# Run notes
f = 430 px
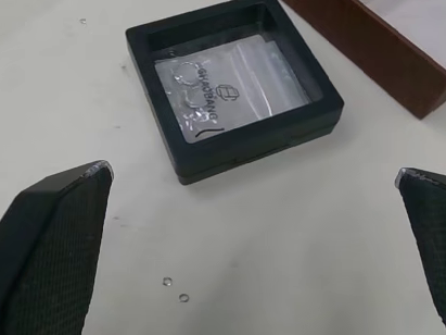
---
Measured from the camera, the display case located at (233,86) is 7.0 in away.
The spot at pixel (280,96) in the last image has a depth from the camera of 6.9 in.
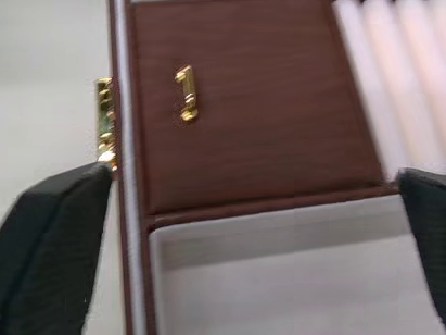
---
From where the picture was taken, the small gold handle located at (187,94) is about 5.4 in away.
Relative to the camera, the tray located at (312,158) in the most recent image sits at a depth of 5.2 in.
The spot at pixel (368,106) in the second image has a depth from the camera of 5.6 in.
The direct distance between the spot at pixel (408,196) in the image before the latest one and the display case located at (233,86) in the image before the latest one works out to 3.8 in.
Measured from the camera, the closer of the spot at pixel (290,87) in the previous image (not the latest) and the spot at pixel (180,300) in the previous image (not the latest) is the spot at pixel (180,300) in the previous image (not the latest).
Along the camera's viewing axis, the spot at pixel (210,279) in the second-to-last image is 5.6 in out.
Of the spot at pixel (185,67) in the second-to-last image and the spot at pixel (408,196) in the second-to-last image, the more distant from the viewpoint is the spot at pixel (185,67) in the second-to-last image.
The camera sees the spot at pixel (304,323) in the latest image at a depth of 5.2 in.
